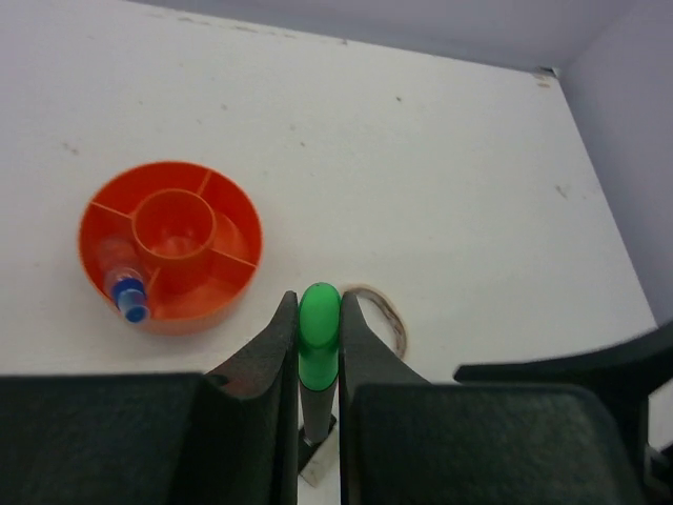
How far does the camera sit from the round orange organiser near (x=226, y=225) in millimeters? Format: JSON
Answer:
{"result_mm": 420}
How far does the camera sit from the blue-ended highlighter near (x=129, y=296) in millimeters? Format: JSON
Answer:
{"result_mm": 292}
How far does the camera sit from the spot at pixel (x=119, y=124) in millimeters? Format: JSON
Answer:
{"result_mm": 471}
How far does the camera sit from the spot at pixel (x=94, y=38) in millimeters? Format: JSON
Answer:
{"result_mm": 505}
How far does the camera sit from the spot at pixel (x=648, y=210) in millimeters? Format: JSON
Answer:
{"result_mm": 677}
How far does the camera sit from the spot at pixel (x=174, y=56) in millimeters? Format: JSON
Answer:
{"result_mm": 533}
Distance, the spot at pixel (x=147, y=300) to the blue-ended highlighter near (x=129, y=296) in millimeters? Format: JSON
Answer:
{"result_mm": 33}
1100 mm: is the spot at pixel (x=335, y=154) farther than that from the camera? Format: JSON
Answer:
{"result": false}
